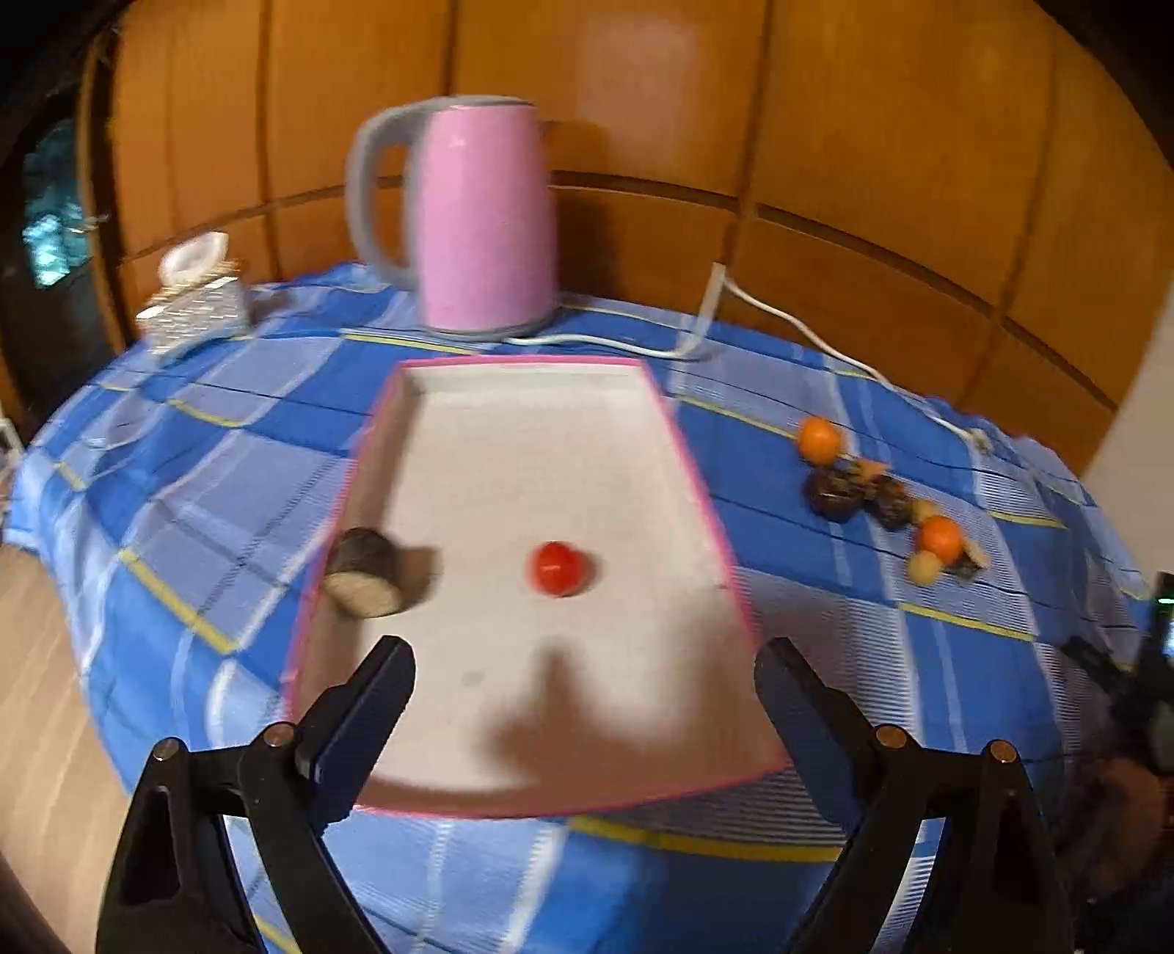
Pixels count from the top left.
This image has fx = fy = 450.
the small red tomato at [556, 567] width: 26 mm
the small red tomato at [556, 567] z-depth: 201 mm
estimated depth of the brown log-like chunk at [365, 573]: 176 mm
